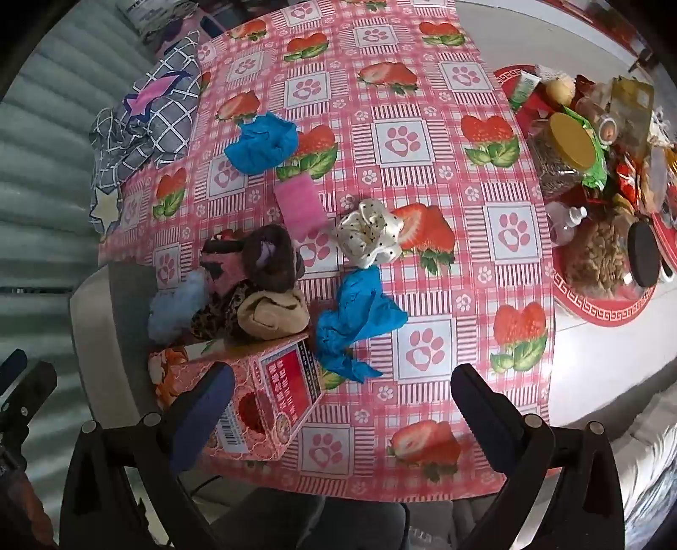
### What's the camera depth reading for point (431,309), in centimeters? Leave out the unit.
27.5

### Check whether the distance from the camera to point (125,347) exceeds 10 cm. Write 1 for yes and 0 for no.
1

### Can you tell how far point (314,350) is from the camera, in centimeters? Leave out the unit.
27.4

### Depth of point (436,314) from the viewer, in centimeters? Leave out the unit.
27.5

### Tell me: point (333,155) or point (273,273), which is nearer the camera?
point (273,273)

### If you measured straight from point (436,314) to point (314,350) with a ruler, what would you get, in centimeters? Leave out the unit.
13.9

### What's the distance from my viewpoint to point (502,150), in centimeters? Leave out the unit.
25.5

